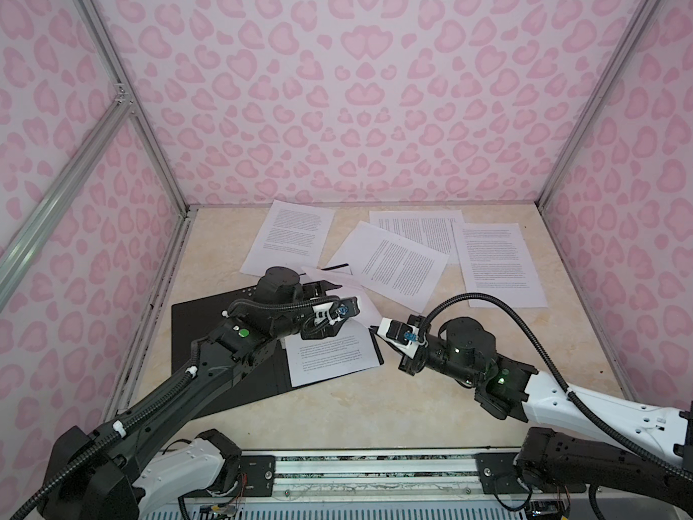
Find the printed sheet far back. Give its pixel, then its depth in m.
(444, 227), 1.175 m
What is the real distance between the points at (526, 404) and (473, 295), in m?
0.17
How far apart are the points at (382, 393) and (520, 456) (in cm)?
29.7
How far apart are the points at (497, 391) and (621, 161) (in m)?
0.72
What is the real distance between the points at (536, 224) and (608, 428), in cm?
83.1
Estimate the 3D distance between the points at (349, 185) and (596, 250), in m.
0.73
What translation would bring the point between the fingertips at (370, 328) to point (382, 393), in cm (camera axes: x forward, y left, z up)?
12.5, -3.4, -17.7
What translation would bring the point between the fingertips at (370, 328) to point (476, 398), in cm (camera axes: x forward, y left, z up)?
-12.6, -16.0, -8.2
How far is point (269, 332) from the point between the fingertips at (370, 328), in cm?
22.1
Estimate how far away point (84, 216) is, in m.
0.83
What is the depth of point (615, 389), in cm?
86.6
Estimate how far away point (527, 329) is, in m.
0.57
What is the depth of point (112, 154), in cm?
92.4
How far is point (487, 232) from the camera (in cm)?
116.2
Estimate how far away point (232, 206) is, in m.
1.25
